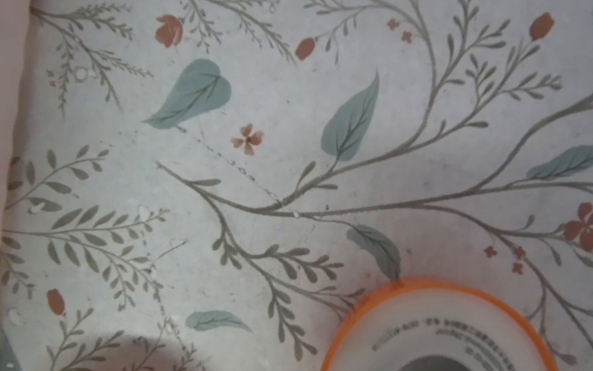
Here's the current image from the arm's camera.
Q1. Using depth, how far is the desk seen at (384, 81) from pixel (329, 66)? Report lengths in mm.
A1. 21

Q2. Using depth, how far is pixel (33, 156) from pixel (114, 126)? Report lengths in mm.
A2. 34

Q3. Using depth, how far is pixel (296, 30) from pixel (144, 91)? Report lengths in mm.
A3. 62

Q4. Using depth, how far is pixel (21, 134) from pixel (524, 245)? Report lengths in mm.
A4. 194

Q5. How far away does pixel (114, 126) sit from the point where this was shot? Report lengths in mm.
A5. 149

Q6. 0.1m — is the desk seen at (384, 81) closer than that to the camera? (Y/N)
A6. N.

